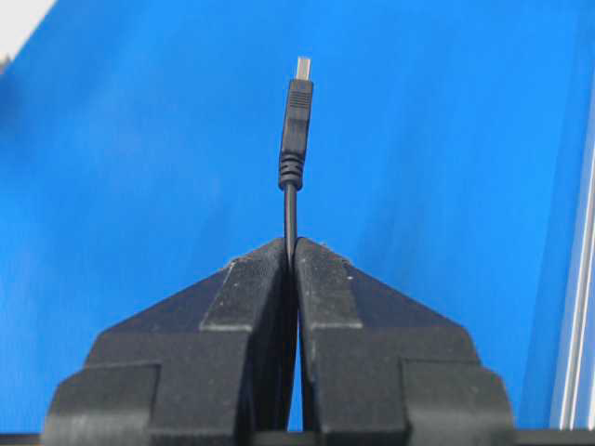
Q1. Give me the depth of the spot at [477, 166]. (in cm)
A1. around 24.8 cm

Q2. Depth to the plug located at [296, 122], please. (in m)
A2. around 0.168 m

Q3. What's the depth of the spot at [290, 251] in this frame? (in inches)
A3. around 6.1 in

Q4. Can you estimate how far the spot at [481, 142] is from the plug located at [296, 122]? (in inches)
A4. around 4.6 in

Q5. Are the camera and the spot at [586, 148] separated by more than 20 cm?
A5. yep

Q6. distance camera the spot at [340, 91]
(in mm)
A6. around 265 mm

